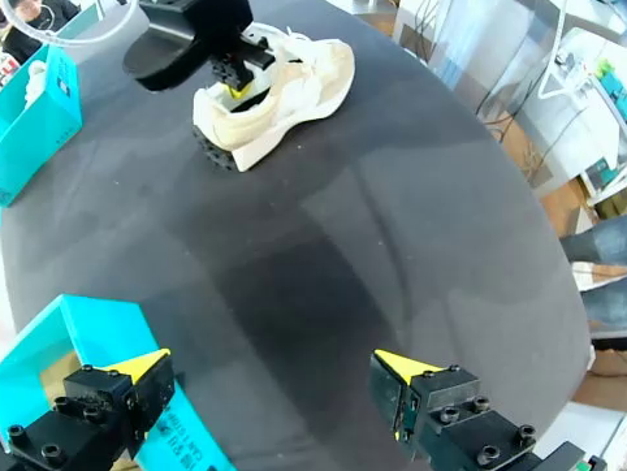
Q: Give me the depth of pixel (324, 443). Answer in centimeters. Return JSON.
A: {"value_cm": 27.5}
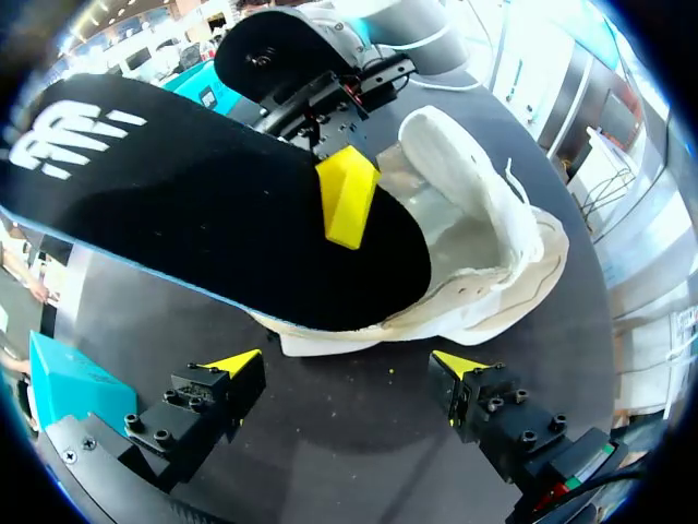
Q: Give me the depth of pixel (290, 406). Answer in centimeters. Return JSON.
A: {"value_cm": 16.6}
